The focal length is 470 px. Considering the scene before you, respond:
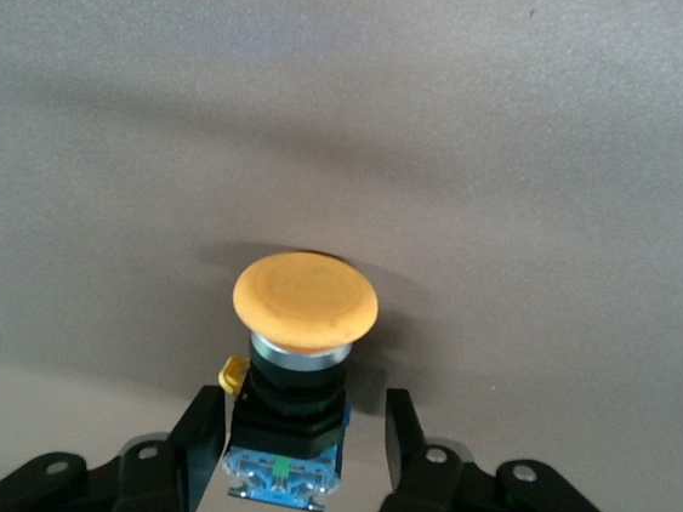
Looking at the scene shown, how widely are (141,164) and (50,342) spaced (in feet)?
0.266

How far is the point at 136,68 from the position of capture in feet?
0.406

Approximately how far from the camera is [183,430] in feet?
0.424

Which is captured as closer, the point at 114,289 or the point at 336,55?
the point at 336,55

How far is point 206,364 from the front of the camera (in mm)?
165

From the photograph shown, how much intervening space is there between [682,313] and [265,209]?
0.128 metres

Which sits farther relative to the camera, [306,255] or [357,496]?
[357,496]

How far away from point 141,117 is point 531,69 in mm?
104

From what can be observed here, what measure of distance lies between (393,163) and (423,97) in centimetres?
1.9

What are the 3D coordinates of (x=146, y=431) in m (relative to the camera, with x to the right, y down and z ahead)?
(-0.076, 0.068, 0.182)

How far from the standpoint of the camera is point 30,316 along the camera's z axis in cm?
16.3

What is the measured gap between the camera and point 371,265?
0.143 metres

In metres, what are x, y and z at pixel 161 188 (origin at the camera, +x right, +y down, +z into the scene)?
(-0.053, -0.020, 0.138)

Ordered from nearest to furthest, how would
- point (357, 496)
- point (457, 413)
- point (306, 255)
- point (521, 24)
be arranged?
1. point (521, 24)
2. point (306, 255)
3. point (457, 413)
4. point (357, 496)

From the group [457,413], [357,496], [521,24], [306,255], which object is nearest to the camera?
[521,24]

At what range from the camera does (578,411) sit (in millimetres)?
159

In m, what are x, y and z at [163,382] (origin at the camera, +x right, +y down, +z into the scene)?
(-0.065, 0.046, 0.170)

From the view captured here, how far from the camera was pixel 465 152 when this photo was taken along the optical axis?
12.6 centimetres

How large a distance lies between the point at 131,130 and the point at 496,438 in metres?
0.156

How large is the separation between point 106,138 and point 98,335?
0.071 meters

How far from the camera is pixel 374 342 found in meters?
0.154

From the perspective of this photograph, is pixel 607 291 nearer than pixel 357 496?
Yes

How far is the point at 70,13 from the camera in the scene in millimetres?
119
